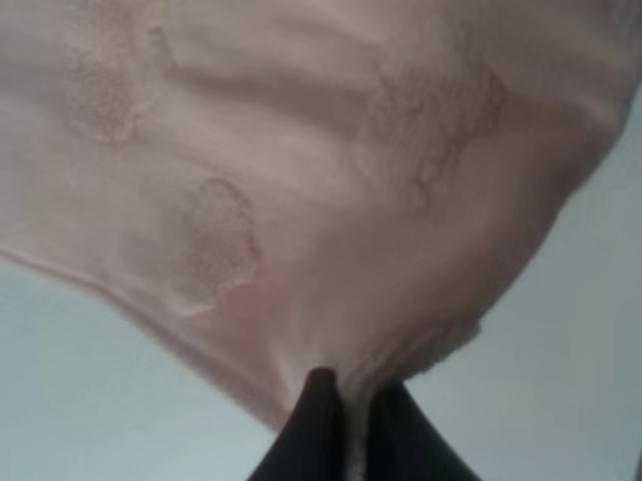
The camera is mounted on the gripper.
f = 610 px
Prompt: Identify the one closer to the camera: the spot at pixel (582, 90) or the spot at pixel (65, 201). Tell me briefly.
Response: The spot at pixel (582, 90), I think.

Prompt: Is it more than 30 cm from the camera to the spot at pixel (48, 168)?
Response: nope

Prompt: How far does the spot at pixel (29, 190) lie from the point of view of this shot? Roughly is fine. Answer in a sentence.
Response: It's about 19 cm away.

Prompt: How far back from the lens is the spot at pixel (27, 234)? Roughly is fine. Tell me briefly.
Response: 19 cm.

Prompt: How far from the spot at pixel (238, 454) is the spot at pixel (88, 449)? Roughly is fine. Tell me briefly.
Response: Somewhere around 6 cm.

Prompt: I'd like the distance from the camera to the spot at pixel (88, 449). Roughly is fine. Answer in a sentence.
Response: Its depth is about 22 cm.

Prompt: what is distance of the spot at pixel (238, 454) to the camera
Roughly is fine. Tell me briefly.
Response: 21 cm.

